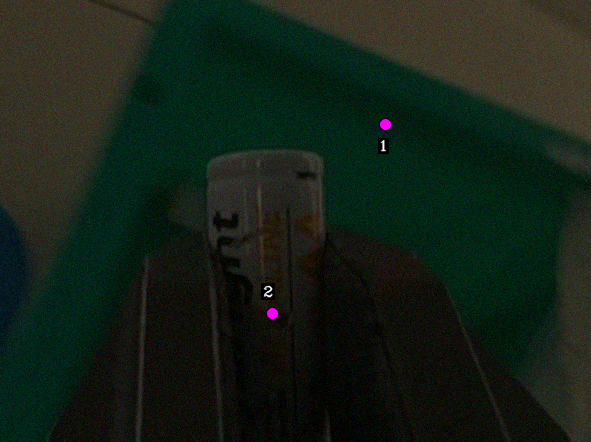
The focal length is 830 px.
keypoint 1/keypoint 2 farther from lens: keypoint 1
